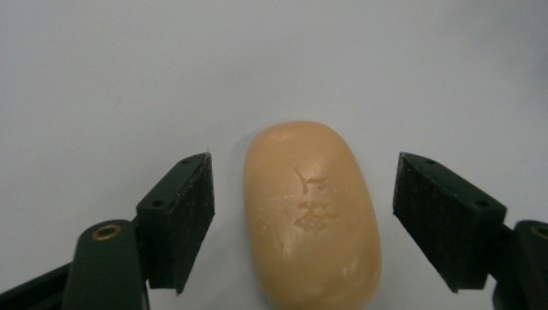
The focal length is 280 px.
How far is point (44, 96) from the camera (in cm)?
17.3
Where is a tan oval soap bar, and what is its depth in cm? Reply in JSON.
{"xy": [310, 220], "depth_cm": 11.6}
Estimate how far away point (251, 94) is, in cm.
17.6
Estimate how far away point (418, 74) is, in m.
0.185
